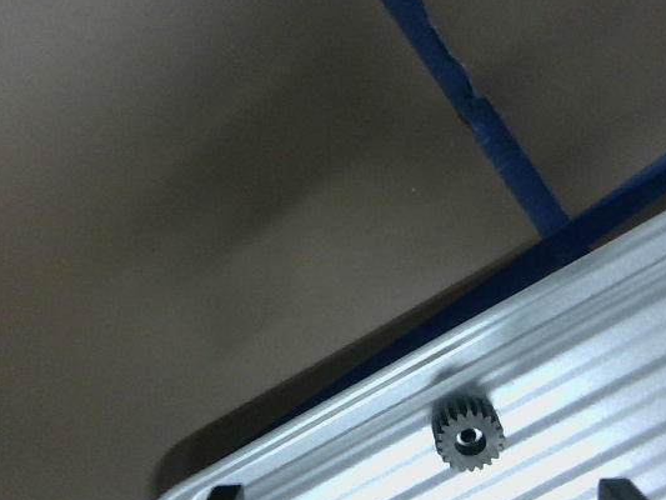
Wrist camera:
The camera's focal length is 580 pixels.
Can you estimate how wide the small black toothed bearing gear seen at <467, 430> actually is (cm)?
I'd put it at 2.0 cm.
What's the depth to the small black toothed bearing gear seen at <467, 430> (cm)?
Close to 18.3 cm.
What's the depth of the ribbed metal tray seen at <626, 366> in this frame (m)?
Depth: 0.184 m.
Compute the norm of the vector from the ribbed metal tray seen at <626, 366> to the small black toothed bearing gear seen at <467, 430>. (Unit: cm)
About 5.5 cm apart.
